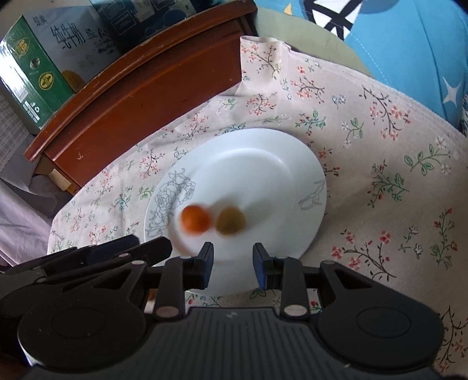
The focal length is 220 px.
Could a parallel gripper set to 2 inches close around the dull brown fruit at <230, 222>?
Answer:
Yep.
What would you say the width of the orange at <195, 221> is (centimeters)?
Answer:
roughly 3.2 centimeters
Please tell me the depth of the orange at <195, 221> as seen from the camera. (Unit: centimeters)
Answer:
Roughly 21.9 centimeters from the viewpoint.
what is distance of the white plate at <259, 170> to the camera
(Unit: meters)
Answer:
Depth: 0.240 meters.
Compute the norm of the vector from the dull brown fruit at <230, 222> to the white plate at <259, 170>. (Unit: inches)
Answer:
My estimate is 2.7 inches.
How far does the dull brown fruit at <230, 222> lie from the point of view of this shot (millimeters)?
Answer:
Roughly 213 millimeters.
